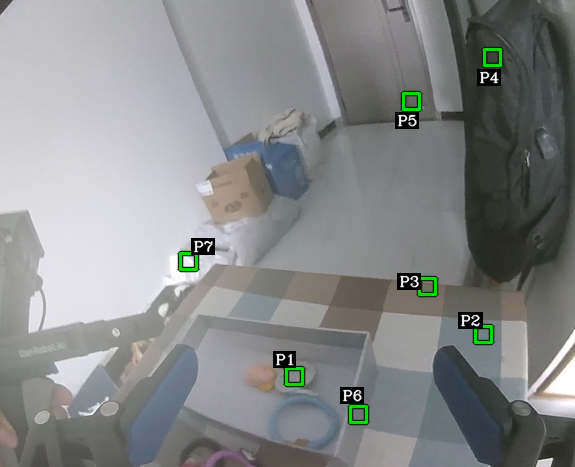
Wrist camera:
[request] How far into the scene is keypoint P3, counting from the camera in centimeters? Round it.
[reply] About 28 cm
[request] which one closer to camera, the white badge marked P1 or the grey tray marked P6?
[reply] The grey tray
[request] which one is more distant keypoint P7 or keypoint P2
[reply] Keypoint P7
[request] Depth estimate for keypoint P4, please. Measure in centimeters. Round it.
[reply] About 22 cm
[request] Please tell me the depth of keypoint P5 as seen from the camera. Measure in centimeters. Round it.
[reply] About 200 cm
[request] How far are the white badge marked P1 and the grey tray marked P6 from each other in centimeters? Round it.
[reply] About 8 cm
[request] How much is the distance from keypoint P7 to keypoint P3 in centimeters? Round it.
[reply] About 101 cm
